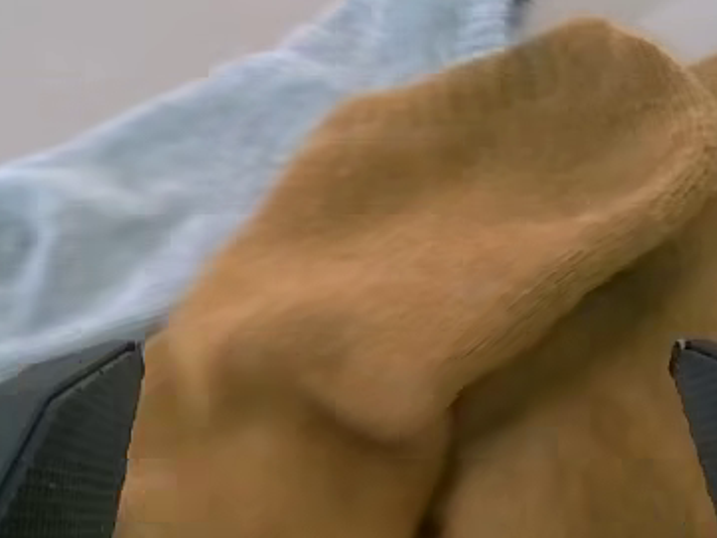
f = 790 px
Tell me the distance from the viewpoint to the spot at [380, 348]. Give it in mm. Around 115 mm.
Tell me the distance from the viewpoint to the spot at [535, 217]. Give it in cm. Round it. Around 13 cm.
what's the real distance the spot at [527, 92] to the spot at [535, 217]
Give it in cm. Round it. Around 4 cm.
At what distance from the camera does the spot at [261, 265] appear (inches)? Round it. Around 5 in.
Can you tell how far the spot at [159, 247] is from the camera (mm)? Around 204 mm.
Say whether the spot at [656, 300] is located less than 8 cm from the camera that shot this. No.
